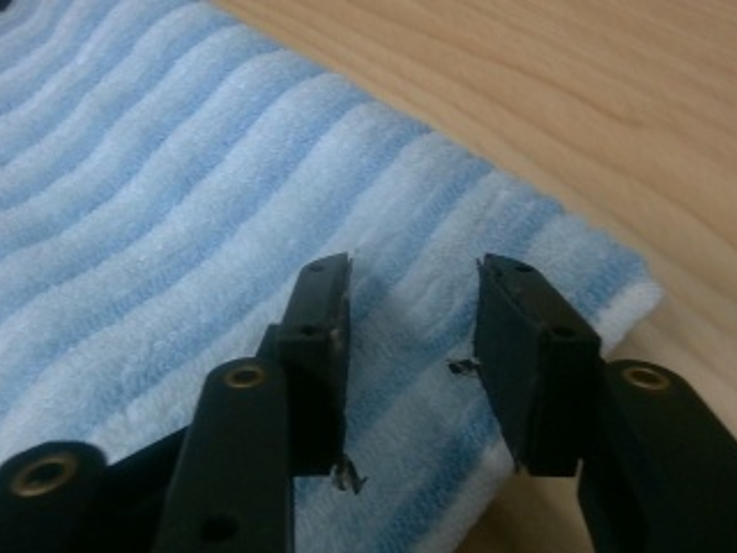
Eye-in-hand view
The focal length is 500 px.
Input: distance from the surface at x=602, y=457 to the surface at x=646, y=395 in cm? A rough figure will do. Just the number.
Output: 1
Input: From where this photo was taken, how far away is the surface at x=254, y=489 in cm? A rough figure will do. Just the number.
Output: 5
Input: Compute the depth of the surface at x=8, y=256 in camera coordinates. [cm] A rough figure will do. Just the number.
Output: 13
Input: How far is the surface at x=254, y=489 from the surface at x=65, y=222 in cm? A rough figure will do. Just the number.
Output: 12
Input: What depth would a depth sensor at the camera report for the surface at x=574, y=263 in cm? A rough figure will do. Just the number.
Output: 10
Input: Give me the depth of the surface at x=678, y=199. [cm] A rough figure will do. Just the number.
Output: 13
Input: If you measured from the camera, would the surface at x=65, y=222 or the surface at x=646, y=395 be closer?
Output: surface at x=646, y=395
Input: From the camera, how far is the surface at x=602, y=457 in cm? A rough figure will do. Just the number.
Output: 7
